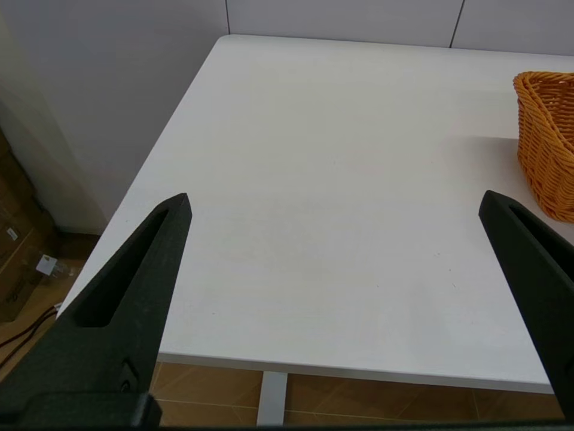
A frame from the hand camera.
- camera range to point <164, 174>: 42.7 centimetres.
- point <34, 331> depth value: 106.5 centimetres.
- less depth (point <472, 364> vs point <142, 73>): Point <472, 364>.
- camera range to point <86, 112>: 85.6 centimetres.
